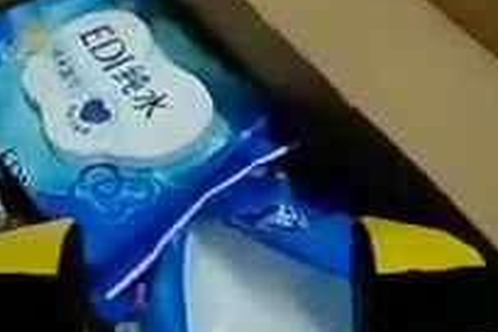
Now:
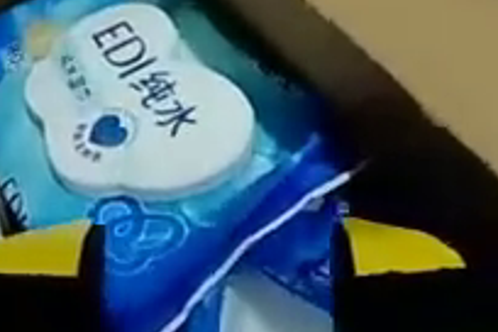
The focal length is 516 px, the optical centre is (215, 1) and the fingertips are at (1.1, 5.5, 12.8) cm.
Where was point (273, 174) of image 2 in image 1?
[226, 148]
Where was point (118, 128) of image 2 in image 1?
[103, 109]
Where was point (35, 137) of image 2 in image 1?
[31, 116]
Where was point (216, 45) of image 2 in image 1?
[184, 47]
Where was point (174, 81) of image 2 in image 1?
[149, 74]
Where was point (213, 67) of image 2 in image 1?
[181, 65]
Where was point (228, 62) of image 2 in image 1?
[194, 61]
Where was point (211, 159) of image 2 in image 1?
[178, 136]
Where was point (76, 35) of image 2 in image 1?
[66, 34]
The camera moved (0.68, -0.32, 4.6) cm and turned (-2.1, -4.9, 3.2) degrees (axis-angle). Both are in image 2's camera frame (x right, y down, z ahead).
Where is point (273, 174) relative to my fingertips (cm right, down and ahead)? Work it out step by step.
In image 1: (226, 148)
Lens distortion: small
Without the rotation = (226, 148) rotated by (2.1, 4.9, -3.2) degrees = (278, 127)
Shift in y = 127 - 174 = -47 px
Pixels from centre = 127 - 1 = 126 px
Depth = (focal length * move down - pixels from centre * move ahead) / shift = (516 * (-0.32) - 126 * 4.6) / (-47) = (-165.12 - 579.6) / (-47) = -744.72 / (-47) = 15.8 cm
Right of the camera: about 1.9 cm
Down from the camera: about 5.6 cm
Offset = (right, down, depth) - fingertips = (1.9, 5.6, 15.8) - (1.1, 5.5, 12.8) = (0.8, 0.1, 3.0) cm
Between the fingers? no
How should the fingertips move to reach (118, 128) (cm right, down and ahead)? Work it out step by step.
In image 1: (103, 109)
Lens distortion: small
Without the rotation = (103, 109) rotated by (2.1, 4.9, -3.2) degrees = (155, 93)
Shift in x = 155 - 118 = 37 px
Pixels from centre = 155 - 215 = -60 px
Depth = (focal length * move right - pixels from centre * move ahead) / shift = (516 * 0.68 - (-60) * 4.6) / 37 = (350.88 - (-276)) / 37 = 626.88 / 37 = 16.9 cm
Right of the camera: about -3.3 cm
Down from the camera: about 4.3 cm
Offset = (right, down, depth) - fingertips = (-3.3, 4.3, 16.9) - (1.1, 5.5, 12.8) = (-4.4, -1.2, 4.1) cm
Between the fingers? no
